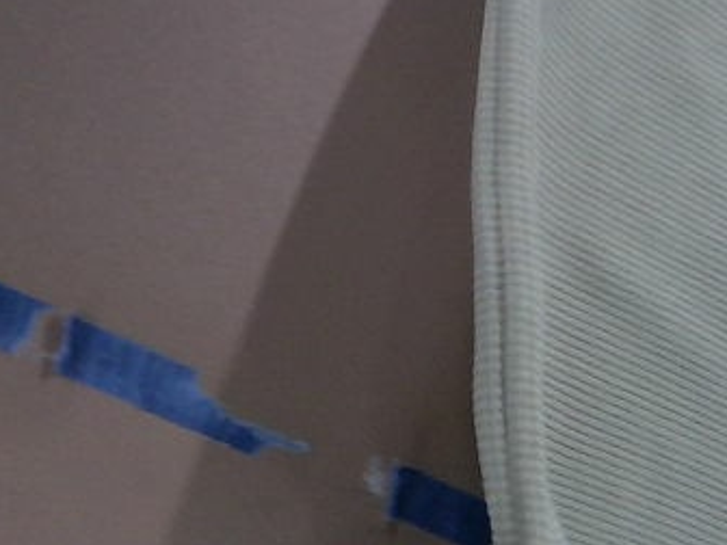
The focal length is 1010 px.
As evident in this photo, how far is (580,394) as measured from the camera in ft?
0.672

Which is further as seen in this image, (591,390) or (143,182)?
(591,390)

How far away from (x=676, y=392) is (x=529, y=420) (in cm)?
5.6

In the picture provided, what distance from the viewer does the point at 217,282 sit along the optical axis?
0.184 m

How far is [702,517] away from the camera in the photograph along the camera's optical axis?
8.48 inches

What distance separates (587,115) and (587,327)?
0.145 feet

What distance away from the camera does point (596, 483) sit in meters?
0.206

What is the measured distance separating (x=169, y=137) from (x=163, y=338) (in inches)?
1.40

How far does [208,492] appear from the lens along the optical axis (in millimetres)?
185

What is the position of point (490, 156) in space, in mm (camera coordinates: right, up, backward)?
(24, 22, -186)

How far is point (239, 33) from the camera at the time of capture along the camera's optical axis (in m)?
0.183

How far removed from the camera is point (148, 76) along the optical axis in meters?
0.179

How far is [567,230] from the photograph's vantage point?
205mm

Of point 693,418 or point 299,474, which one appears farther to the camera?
point 693,418

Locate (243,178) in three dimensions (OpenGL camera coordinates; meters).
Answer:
(-0.022, 0.017, -0.185)

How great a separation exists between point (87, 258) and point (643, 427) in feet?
0.383

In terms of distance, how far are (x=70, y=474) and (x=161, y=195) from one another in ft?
0.165

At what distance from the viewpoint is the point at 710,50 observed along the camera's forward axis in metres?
0.213

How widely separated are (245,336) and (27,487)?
0.044 meters

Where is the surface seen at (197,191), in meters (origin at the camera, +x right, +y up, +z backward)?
(-0.029, 0.015, -0.182)
